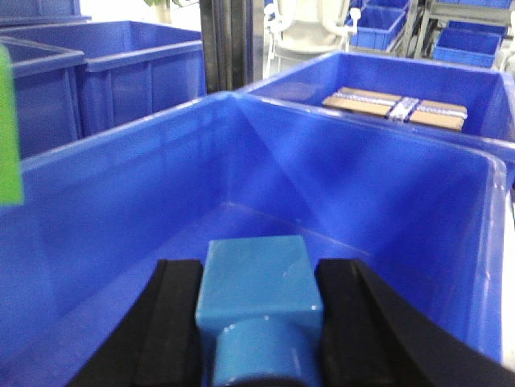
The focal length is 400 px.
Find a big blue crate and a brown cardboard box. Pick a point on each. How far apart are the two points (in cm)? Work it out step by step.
Big blue crate: at (143, 68), depth ≈ 68.5 cm
Brown cardboard box: at (396, 108), depth ≈ 71.6 cm
Offset in the image plane ≈ 45.1 cm
Depth offset = 71.6 − 68.5 = 3.1 cm
Distance = √(offset in the image plane² + depth offset²) = √(45.1² + 3.1²) = 45.2 cm
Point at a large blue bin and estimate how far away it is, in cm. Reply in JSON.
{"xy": [228, 165], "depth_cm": 52.2}
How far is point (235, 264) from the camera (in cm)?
10.6
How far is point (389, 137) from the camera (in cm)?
41.4
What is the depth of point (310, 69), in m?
0.713
